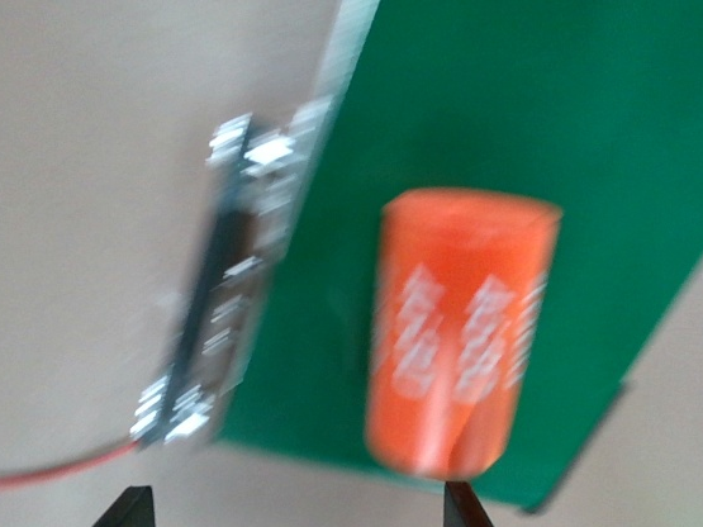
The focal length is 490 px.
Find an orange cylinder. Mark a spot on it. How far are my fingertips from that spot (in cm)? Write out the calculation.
Where the fingertips would meet: at (302, 495), depth ≈ 16.4 cm
Orange cylinder: at (465, 253), depth ≈ 13.9 cm
Forward = object depth - fingertip depth = 13.9 - 16.4 = -2.5 cm
Right of the fingertips ≈ 4.8 cm
Down from the fingertips ≈ -7.8 cm
Distance = sqrt(forward^2 + right^2 + down^2) = sqrt((-2.5)^2 + 4.8^2 + (-7.8)^2) = 9.5 cm
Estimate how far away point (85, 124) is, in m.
0.201
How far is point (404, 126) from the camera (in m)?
0.148
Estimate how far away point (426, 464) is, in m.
0.169
